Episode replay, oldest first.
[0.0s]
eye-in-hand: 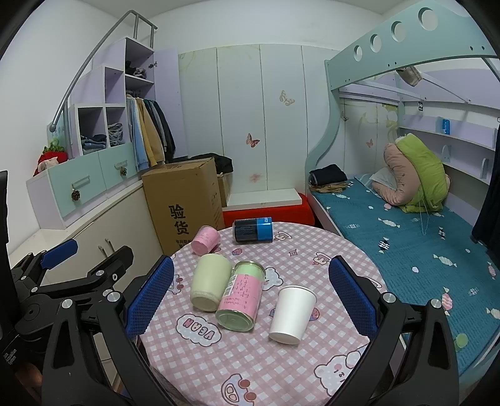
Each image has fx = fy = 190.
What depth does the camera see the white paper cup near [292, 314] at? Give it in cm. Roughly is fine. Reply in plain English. The depth is 26 cm.
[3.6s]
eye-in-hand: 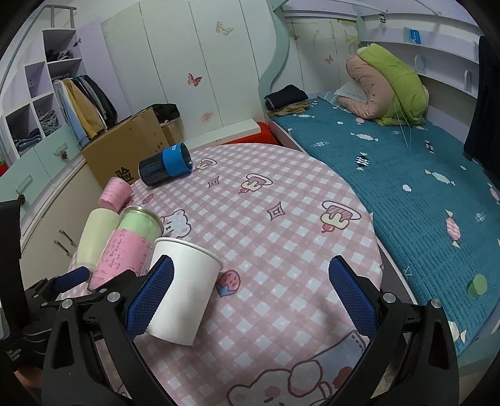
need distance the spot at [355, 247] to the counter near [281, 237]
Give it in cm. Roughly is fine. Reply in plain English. I get 9 cm.
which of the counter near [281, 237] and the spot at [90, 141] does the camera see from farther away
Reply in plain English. The spot at [90, 141] is more distant.
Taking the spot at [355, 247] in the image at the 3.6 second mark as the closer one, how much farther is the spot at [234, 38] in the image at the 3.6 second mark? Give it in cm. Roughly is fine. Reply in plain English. Close to 95 cm.
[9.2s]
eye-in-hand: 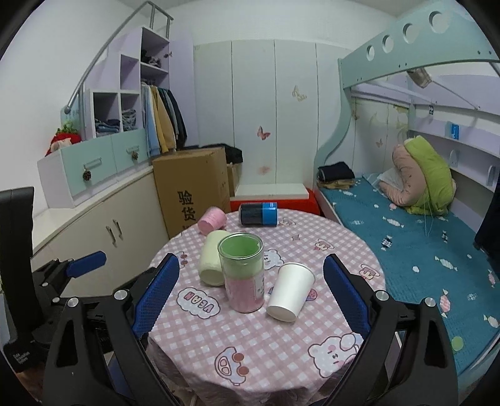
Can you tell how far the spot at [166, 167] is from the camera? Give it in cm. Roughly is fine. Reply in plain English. Looks like 115 cm.
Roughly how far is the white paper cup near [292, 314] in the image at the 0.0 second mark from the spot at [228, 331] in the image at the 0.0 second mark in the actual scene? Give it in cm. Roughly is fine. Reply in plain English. About 13 cm.
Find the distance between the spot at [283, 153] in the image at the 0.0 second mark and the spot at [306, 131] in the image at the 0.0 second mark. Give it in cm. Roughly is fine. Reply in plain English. The distance is about 31 cm.
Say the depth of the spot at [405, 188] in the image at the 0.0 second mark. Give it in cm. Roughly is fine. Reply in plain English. It's roughly 109 cm from the lens.
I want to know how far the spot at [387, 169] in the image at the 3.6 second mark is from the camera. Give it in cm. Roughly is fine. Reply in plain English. It's about 66 cm away.
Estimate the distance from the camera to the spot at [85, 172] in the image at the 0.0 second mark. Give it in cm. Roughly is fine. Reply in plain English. About 73 cm from the camera.
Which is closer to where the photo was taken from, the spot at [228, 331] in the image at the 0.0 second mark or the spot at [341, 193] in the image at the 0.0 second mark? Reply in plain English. I'd say the spot at [228, 331] in the image at the 0.0 second mark.
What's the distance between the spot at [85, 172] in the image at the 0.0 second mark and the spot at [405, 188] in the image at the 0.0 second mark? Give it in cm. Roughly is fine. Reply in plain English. Around 204 cm, point to point.
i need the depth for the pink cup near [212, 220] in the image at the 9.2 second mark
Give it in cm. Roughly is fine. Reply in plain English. I'd say 53 cm.
